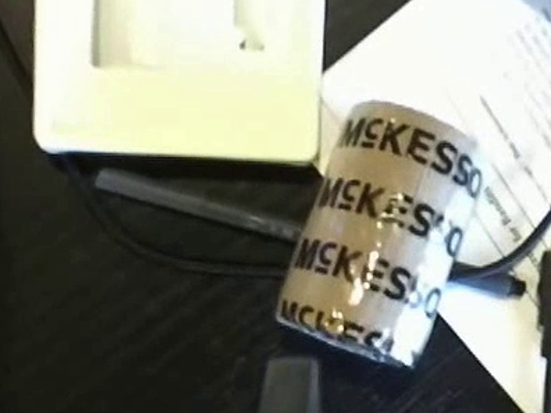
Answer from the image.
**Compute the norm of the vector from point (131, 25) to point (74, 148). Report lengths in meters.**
Roughly 0.045 m in a straight line.

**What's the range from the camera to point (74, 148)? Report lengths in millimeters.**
Somewhere near 346 mm.

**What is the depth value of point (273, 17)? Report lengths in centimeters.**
I'd say 35.3 cm.

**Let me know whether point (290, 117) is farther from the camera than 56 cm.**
no

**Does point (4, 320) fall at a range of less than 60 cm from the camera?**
yes

